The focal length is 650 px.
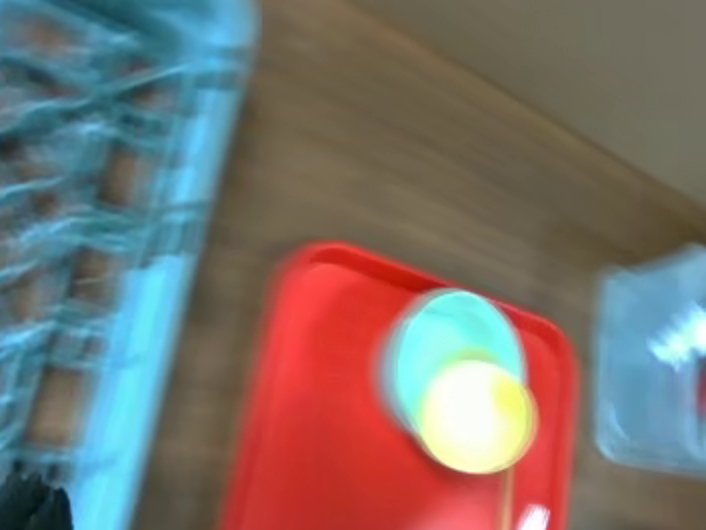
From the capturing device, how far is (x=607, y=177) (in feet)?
2.183

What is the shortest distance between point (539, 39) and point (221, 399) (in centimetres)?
38.6

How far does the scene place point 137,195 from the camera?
417 millimetres

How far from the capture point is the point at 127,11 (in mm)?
410

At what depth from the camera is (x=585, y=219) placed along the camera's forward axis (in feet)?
2.084

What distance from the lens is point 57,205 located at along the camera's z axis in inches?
15.47

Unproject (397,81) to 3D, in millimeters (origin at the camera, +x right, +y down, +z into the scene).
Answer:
(38, -154, 550)

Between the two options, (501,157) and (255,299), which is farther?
(501,157)

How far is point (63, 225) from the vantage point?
1.287 ft

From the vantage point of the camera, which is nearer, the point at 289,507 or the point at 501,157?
the point at 289,507

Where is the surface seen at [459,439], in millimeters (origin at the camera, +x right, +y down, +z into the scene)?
(73, 119, 436)

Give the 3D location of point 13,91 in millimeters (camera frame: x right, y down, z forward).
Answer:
(-197, -101, 392)

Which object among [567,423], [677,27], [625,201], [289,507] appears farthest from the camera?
[625,201]

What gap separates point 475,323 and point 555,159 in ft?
0.753

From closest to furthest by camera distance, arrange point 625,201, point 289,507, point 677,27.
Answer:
point 289,507 → point 677,27 → point 625,201

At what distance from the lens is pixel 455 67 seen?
0.587 m

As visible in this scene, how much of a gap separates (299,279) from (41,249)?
0.541 feet

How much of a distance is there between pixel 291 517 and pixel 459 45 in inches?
16.05

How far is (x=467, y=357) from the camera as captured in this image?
1.548 feet

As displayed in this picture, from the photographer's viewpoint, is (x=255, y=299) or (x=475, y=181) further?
(x=475, y=181)

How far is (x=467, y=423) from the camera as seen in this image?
0.433 metres

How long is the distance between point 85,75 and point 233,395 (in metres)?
0.220

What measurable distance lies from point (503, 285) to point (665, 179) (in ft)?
0.929
